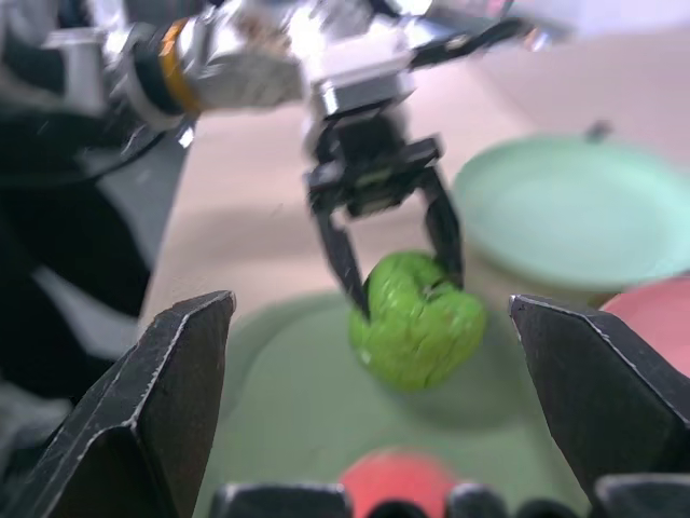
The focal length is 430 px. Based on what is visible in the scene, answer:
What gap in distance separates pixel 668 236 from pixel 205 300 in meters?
0.365

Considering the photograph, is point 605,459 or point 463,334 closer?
point 605,459

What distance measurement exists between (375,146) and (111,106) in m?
0.211

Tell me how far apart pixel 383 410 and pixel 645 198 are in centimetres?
30.0

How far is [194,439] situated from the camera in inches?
2.87

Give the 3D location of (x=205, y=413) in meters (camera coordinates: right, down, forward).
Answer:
(-0.025, 0.029, 0.079)

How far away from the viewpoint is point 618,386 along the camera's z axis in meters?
0.066

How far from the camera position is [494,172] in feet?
1.302

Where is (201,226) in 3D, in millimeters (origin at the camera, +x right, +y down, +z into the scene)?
(-126, -30, 386)

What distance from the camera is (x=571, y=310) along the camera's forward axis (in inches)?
3.17

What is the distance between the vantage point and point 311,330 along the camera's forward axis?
0.286 metres

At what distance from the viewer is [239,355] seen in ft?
0.919

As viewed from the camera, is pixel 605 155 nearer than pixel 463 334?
No

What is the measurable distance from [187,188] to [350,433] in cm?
30.5

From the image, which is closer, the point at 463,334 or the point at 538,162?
the point at 463,334

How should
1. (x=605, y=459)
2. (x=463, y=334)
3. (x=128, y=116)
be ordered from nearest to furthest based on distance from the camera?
(x=605, y=459) < (x=463, y=334) < (x=128, y=116)

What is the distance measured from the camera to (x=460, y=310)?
215mm

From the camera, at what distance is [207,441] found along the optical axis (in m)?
0.079

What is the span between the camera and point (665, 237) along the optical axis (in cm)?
32.1

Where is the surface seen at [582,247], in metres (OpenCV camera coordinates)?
(0.186, -0.009, 0.324)

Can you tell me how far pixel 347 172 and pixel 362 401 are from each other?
131 millimetres

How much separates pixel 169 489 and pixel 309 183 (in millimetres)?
182

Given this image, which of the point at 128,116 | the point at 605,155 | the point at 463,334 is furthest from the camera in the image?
the point at 605,155
